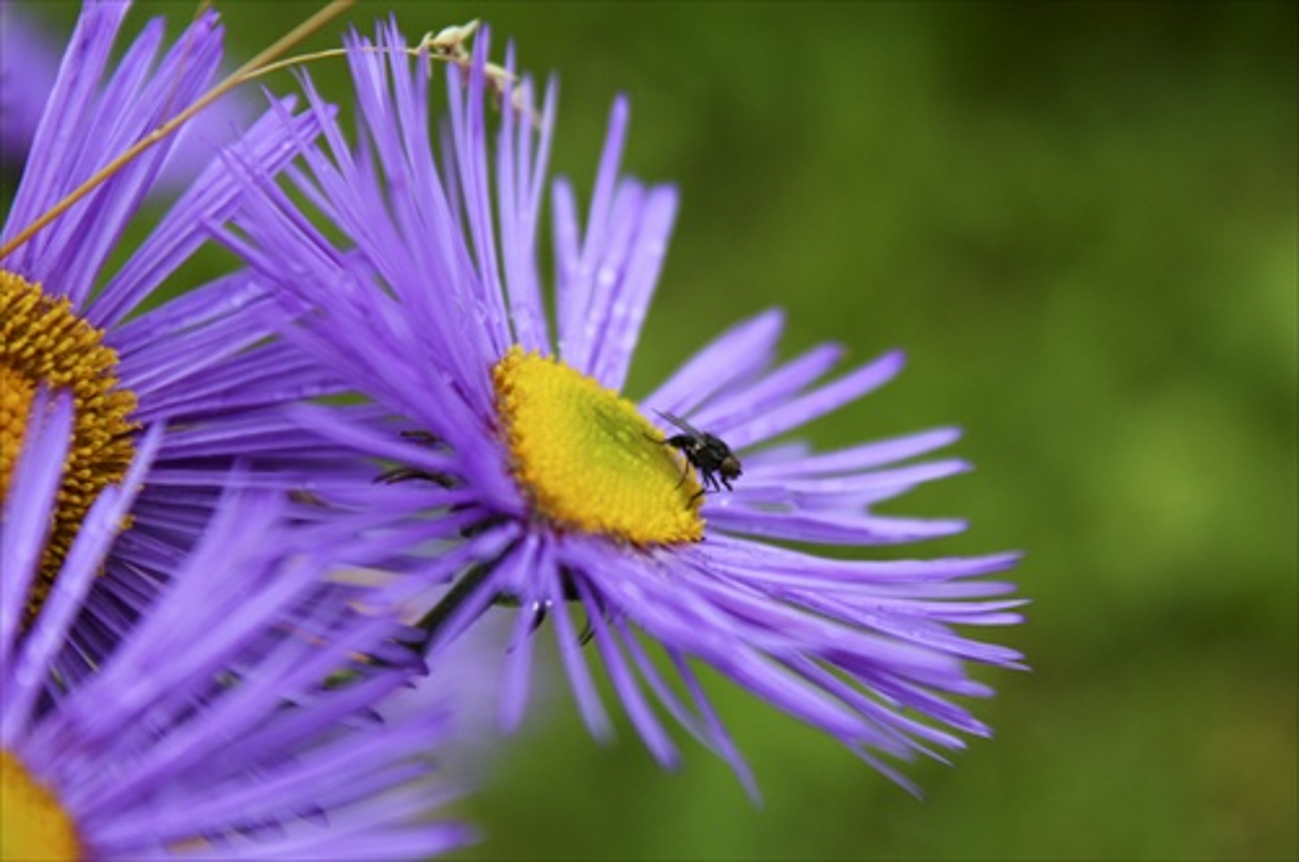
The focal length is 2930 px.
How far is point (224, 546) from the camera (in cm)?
11.2
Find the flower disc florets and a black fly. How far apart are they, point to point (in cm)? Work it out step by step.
Flower disc florets: at (591, 455), depth ≈ 14.9 cm
Black fly: at (705, 455), depth ≈ 16.4 cm
Gap across the image ≈ 0.6 cm
Depth gap = 16.4 − 14.9 = 1.5 cm
Total distance = √(gap across the image² + depth gap²) = √(0.6² + 1.5²) = 1.6 cm
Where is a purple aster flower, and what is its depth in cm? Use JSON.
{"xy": [606, 455], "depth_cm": 15.1}
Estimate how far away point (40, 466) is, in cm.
11.7
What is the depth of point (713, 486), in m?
0.163
